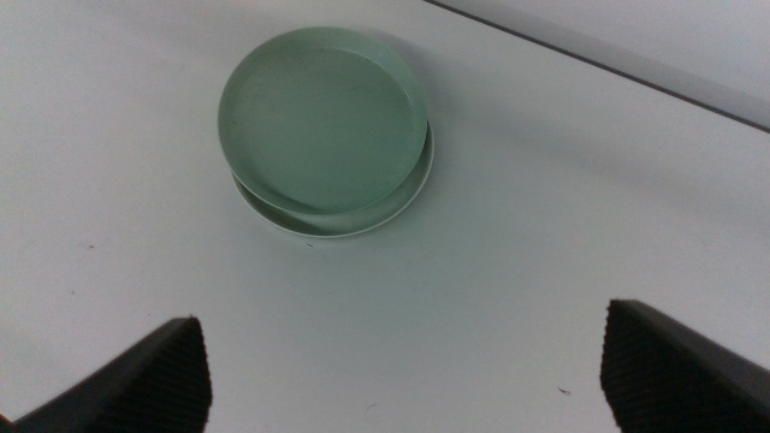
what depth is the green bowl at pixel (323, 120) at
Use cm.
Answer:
52.0 cm
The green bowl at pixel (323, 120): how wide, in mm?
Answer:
186 mm
